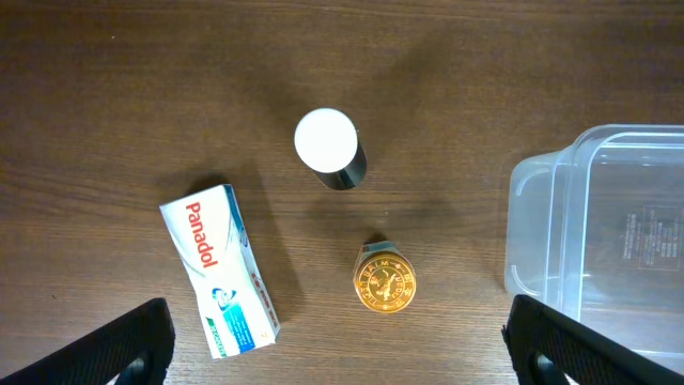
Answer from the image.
<question>Considering only the vertical axis of the image, is the white cap at x=326, y=139 down or up from the gold-lidded jar?</question>
<answer>up</answer>
<question>If the white cap at x=326, y=139 stays put, does the white Panadol box at x=203, y=219 need a nudge closer to the camera or farther from the camera to meet it?</question>
<answer>closer</answer>
<question>Which way, up or down in the image, would the white Panadol box at x=203, y=219 have to slide to end up at the white cap at x=326, y=139?</question>
<answer>up</answer>
<question>In the camera view, which way is the white cap at x=326, y=139 from the white Panadol box at x=203, y=219: left or right?</question>
<answer>right</answer>
<question>right or left: which way should the gold-lidded jar be moved, in this photo, to come into line with the gripper?</question>
<answer>left</answer>
